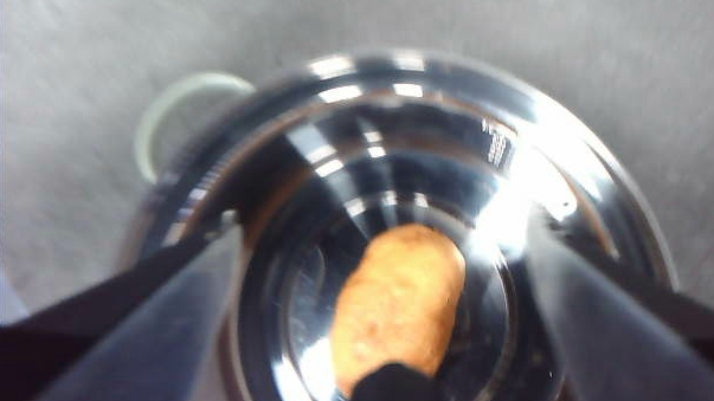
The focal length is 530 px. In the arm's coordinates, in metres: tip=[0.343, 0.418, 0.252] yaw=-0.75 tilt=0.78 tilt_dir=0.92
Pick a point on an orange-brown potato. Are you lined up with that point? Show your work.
Orange-brown potato: at (399, 310)
Spot straight below the gripper: (409, 290)
Error right in the image ≈ -0.005 m
Error up in the image ≈ -0.010 m
Image right, in the arm's axes = (cos(yaw), sin(yaw)) = (cos(-0.75), sin(-0.75)) = (0.732, -0.682)
Image up, in the arm's axes = (-sin(yaw), cos(yaw)) = (0.682, 0.732)
Move = error right · image right + error up · image up = -0.005 · (0.732, -0.682) + (-0.010) · (0.682, 0.732) = (-0.010, -0.004) m
New position = tip + move = (0.343, 0.418) + (-0.010, -0.004) = (0.333, 0.414) m
Length of the move = √((-0.010)² + (-0.004)²) = 0.011 m
Lined up (within 0.02 m)? 0.011 < 0.02, so yes
